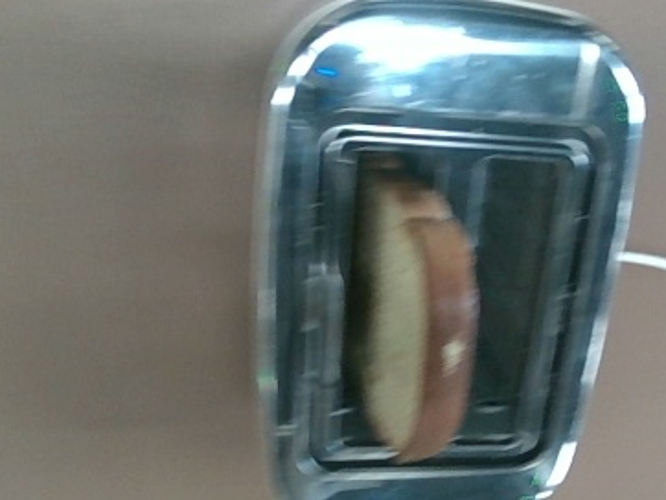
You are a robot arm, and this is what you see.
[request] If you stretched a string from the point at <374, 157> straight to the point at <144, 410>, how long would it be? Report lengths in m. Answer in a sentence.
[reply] The 3D distance between the point at <374, 157> and the point at <144, 410> comes to 0.308 meters.
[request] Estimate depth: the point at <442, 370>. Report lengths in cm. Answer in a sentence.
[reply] The z-distance from the camera to the point at <442, 370> is 25.2 centimeters.
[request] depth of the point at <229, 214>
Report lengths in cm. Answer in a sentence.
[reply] The point at <229, 214> has a depth from the camera of 47.1 centimeters.
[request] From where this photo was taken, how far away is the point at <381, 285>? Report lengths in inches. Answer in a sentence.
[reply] In this image, the depth of the point at <381, 285> is roughly 11.3 inches.
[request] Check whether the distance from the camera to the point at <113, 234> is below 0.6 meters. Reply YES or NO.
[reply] YES.
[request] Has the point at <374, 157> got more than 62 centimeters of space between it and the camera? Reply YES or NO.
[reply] NO.
